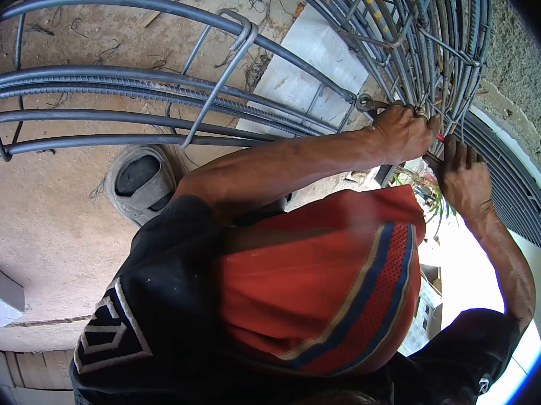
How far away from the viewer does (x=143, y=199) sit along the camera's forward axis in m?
0.268

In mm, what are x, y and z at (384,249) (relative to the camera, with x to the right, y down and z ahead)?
(62, 26, 100)

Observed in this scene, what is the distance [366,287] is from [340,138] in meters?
0.177

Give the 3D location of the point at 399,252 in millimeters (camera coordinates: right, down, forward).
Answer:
(75, 29, 101)

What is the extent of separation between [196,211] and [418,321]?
14.809 feet

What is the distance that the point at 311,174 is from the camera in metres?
0.214

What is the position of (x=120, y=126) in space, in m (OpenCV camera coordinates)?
(-0.207, -0.106, 0.220)

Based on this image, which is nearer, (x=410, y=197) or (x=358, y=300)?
(x=358, y=300)

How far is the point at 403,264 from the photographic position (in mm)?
100

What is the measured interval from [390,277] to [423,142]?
0.201 m

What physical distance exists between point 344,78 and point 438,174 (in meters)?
0.242

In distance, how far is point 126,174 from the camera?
0.825 ft

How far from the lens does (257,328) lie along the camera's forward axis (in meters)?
0.100

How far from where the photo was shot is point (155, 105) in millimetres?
237

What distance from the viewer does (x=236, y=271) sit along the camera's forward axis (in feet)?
0.433

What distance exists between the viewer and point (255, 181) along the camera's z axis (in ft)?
0.628

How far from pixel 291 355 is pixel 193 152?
13.51 inches

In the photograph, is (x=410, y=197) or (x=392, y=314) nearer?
(x=392, y=314)

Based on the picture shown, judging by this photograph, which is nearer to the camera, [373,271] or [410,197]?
[373,271]

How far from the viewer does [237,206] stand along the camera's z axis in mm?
207

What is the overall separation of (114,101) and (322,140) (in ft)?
0.880
